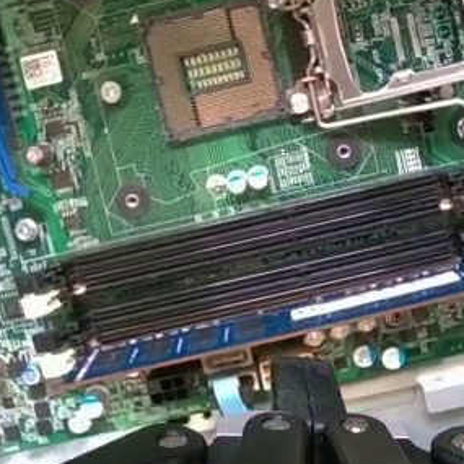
Q: Cropping in from just one edge, from which edge, top or bottom, would the ram survive longer than the bare processor socket? Answer in JSON.
A: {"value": "top"}
Q: Counting pixel rows from the top of the image, which of the bare processor socket or the ram has the lower row index? Answer in JSON.
A: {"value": "the bare processor socket"}
